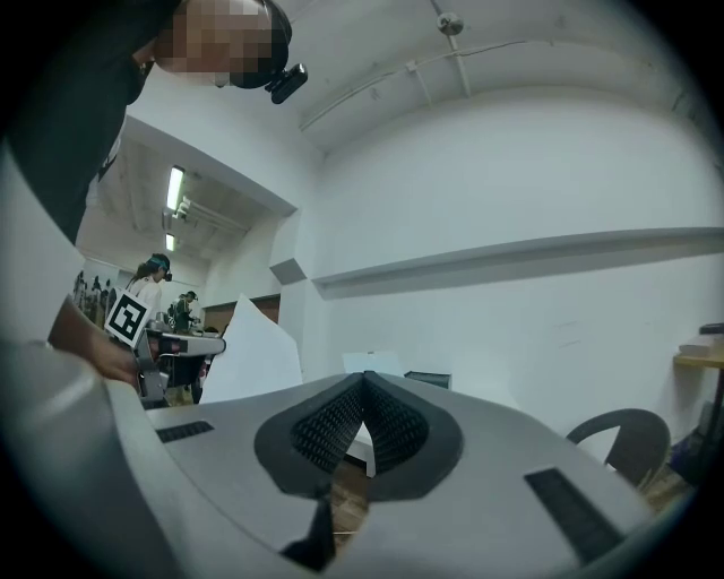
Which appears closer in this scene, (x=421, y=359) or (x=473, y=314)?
(x=473, y=314)

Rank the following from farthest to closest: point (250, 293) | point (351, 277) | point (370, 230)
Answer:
point (250, 293), point (351, 277), point (370, 230)

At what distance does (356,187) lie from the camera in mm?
1328

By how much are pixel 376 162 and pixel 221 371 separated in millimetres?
1662

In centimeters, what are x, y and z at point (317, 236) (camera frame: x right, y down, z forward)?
(-40.6, -46.2, 145.0)

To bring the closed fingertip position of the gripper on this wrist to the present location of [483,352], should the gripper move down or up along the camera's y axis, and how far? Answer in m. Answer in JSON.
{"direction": "down", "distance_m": 0.278}

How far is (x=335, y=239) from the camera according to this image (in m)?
1.313

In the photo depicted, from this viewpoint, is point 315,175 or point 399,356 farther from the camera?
point 315,175

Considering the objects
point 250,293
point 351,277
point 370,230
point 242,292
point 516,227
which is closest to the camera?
point 516,227

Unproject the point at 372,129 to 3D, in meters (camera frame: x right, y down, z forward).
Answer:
(0.101, -1.721, 1.448)

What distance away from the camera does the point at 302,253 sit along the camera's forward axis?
4.387ft

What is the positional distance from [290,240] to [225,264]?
321.6 centimetres

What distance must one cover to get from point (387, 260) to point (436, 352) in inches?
23.83

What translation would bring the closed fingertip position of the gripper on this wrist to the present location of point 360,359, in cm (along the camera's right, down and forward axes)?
(-0.7, 27.4, 66.0)

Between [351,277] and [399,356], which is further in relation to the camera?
[351,277]

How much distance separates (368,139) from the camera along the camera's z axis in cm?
143.4

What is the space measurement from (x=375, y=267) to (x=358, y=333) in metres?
0.486

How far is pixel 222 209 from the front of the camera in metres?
2.641

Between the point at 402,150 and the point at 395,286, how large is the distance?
43.70 inches

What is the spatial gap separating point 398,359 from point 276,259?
1.274 m

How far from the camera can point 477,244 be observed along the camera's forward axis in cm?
74.7

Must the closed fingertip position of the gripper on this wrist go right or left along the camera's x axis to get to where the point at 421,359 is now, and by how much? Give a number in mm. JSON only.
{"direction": "right", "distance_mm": 346}

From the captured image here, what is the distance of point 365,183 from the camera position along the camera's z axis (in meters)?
1.281

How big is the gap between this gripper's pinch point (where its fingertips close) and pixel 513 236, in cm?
96.3

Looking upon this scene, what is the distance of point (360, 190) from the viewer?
1.294 metres

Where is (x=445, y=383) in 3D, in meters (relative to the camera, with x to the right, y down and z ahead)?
(0.389, 0.451, 0.710)

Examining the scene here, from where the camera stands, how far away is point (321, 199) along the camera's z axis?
1.566m
